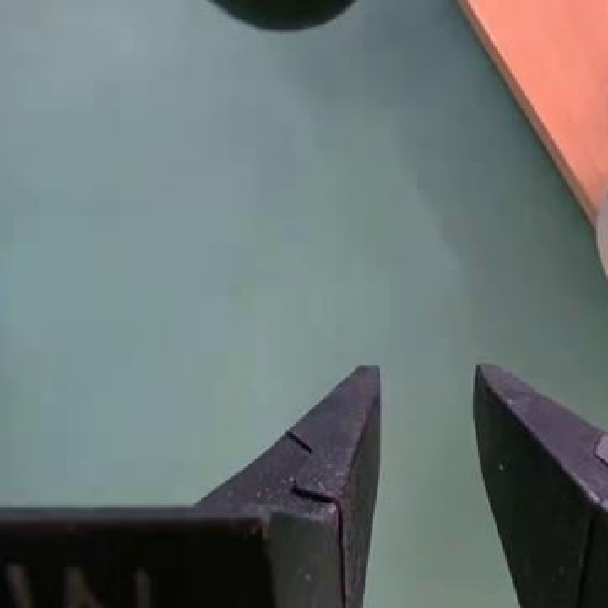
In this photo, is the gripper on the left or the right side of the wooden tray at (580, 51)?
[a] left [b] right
a
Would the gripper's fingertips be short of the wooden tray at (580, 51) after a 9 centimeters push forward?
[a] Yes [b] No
a
